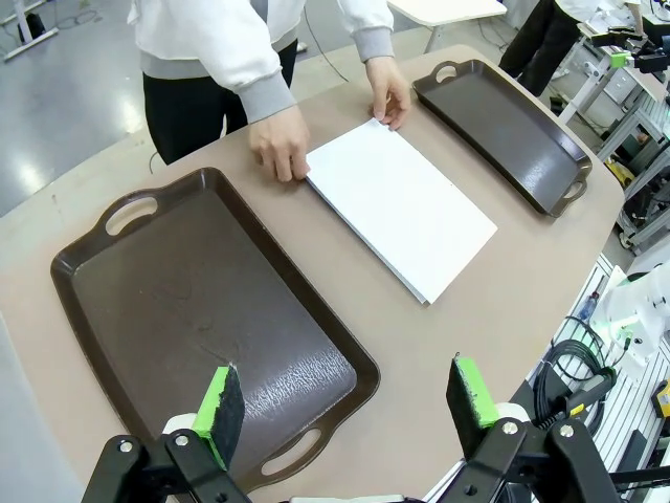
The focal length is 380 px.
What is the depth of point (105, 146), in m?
1.544
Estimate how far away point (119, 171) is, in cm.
149.8
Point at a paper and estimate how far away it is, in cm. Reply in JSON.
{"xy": [420, 224], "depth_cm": 57.9}
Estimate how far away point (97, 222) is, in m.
0.448
